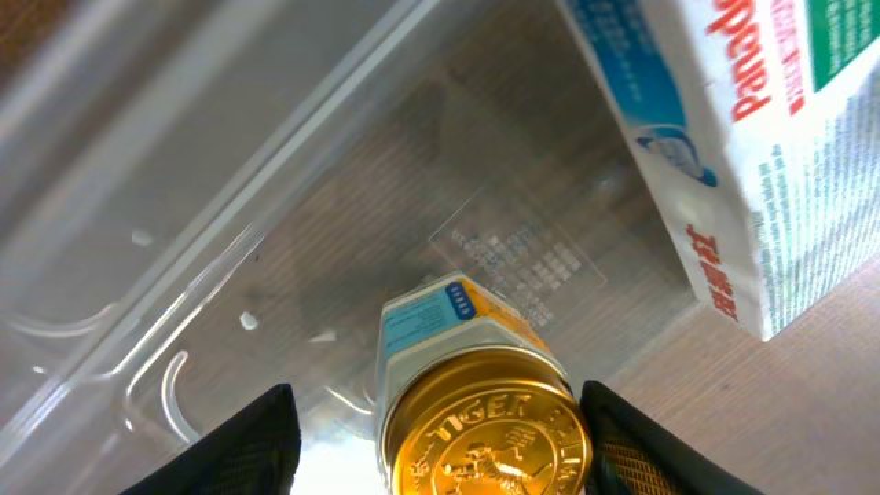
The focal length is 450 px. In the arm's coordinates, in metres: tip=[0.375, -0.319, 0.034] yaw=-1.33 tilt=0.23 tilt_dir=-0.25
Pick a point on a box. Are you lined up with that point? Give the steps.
Box: at (743, 153)
Going straight down, the gripper lands at: (437, 406)
Error right in the picture ≈ 0.046 m
Error up in the picture ≈ 0.054 m
Picture right, in the arm's axes = (cos(yaw), sin(yaw)) = (cos(-1.33), sin(-1.33)) = (0.238, -0.971)
Picture up, in the arm's axes = (-sin(yaw), cos(yaw)) = (0.971, 0.238)
Move = error right × picture right + error up × picture up = 0.046 × (0.238, -0.971) + 0.054 × (0.971, 0.238) = (0.063, -0.032) m
Target = tip + move = (0.375, -0.319) + (0.063, -0.032) = (0.438, -0.351) m
Distance to move = √(0.063² + (-0.032)²) = 0.071 m
Lined up (within 0.02 m)? 0.071 ≥ 0.02, so no
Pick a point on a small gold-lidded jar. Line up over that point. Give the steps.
Small gold-lidded jar: at (481, 426)
Going straight down, the gripper lands at: (437, 406)
Error right in the picture ≈ 0.007 m
Error up in the picture ≈ 0.006 m (as if seen from straight overhead; perspective puts the point's pixel below the landing spot)
Picture right, in the arm's axes = (cos(yaw), sin(yaw)) = (cos(-1.33), sin(-1.33)) = (0.238, -0.971)
Picture up, in the arm's axes = (-sin(yaw), cos(yaw)) = (0.971, 0.238)
Move = error right × picture right + error up × picture up = 0.007 × (0.238, -0.971) + 0.006 × (0.971, 0.238) = (0.007, -0.005) m
Target = tip + move = (0.375, -0.319) + (0.007, -0.005) = (0.382, -0.324) m
Distance to move = √(0.007² + (-0.005)²) = 0.009 m
Lined up before the move (within 0.02 m)? 0.009 < 0.02, so yes
